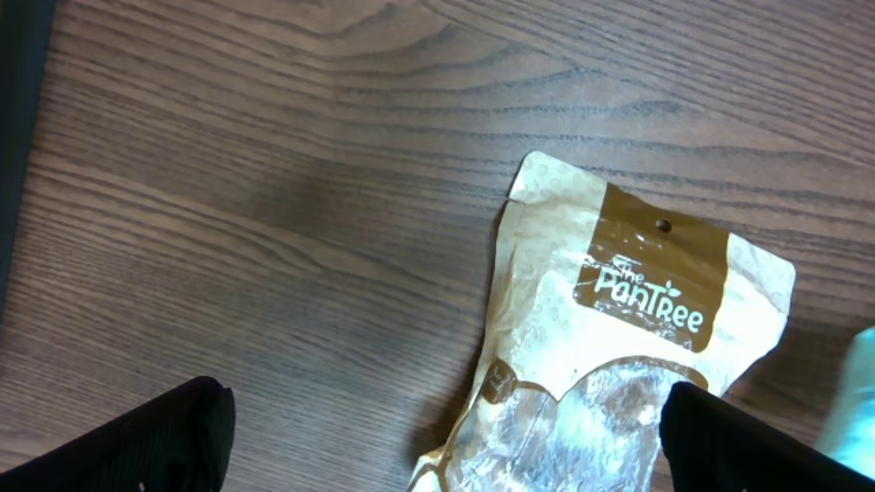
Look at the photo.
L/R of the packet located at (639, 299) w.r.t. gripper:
right
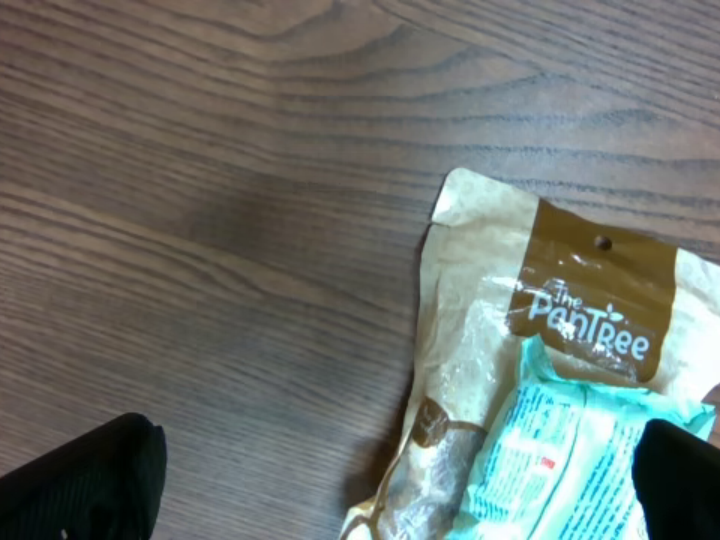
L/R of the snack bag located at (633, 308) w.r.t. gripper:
right
